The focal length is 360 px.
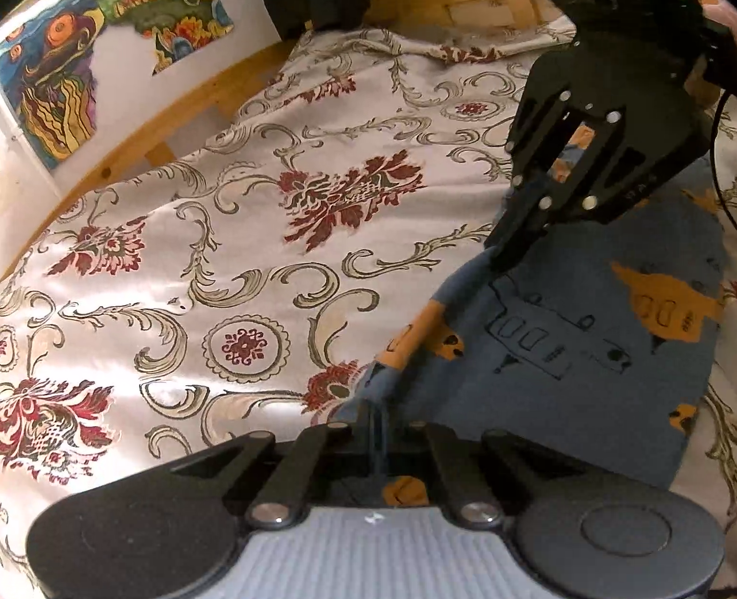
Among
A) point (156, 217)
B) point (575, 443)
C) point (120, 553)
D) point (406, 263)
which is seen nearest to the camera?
point (120, 553)

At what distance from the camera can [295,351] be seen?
0.834 feet

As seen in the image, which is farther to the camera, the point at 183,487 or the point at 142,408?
the point at 142,408

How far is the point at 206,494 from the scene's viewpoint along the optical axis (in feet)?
0.192

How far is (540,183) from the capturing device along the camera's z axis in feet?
0.565

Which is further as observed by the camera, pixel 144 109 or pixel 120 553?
pixel 144 109

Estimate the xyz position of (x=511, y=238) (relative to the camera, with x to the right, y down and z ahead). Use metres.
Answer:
(0.080, -0.035, 0.187)

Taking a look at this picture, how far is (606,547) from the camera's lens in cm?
3.9

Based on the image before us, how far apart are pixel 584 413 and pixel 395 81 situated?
1.701 ft

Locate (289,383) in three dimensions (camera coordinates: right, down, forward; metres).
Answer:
(-0.054, 0.057, 0.235)

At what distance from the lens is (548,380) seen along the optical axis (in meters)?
0.155

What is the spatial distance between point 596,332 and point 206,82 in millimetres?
793

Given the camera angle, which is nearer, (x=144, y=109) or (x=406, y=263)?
(x=406, y=263)

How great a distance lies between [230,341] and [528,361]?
0.224 metres

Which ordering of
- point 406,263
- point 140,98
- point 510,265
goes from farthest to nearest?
1. point 140,98
2. point 406,263
3. point 510,265

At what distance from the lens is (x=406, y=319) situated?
236 millimetres

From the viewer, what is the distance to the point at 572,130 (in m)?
0.169

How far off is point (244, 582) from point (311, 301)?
25.0 centimetres

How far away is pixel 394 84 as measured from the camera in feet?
1.562

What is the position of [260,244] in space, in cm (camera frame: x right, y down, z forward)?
(-11.5, -5.9, 36.8)

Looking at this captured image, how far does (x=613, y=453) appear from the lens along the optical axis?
0.120 metres

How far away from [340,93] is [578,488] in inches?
21.10

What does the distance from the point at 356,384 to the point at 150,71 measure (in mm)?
786
